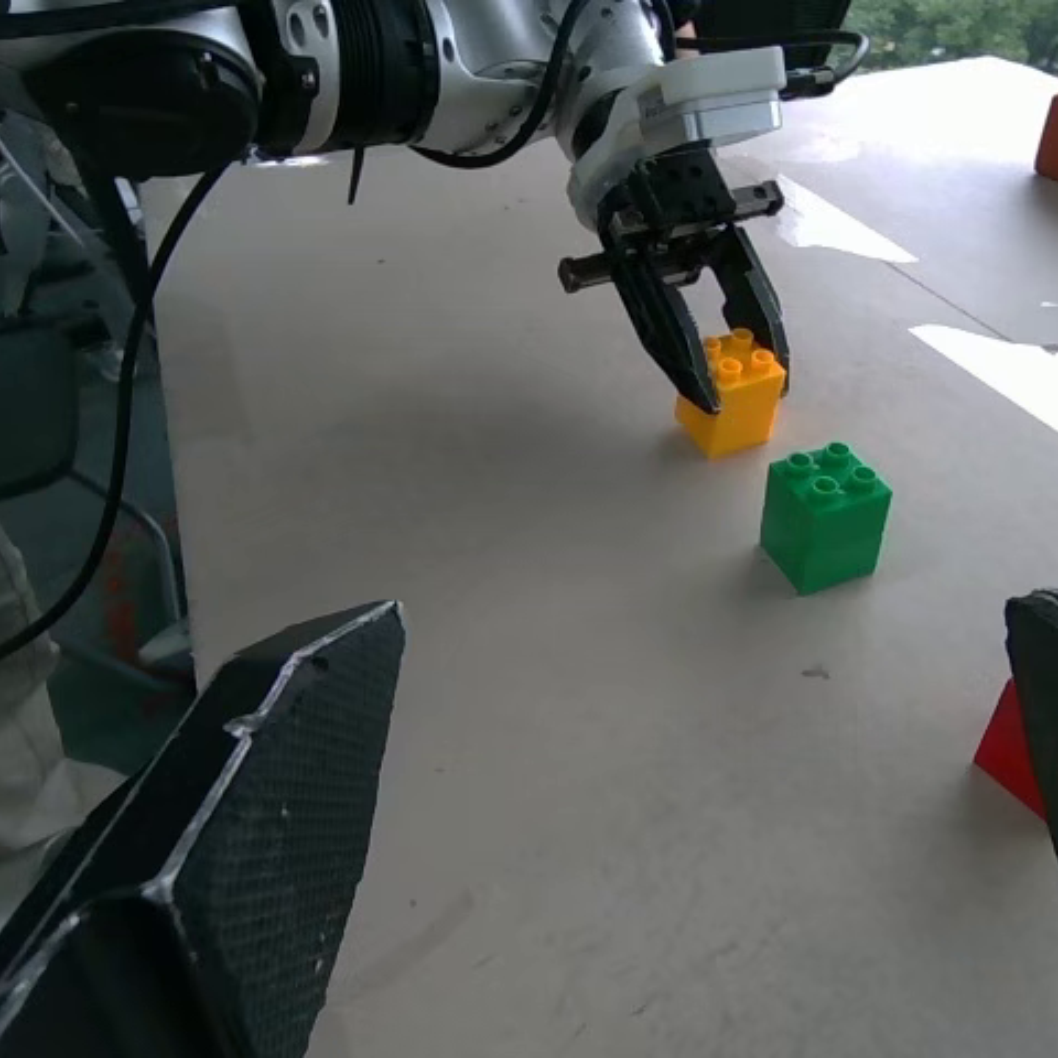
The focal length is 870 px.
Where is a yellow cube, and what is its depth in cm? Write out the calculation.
Location: (746, 373)
Edge pixels: (706, 452), (759, 346)
Span in pixels = √((759 − 706)² + (452 − 346)²) = 119 px
Physical span ≈ 4.7 cm
Depth = focal length × physical span ÷ span in pixels = 870 × 4.7 ÷ 119 = 34.4 cm
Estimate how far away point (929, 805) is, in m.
0.234
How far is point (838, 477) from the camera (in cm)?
28.7
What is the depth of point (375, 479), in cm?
34.5
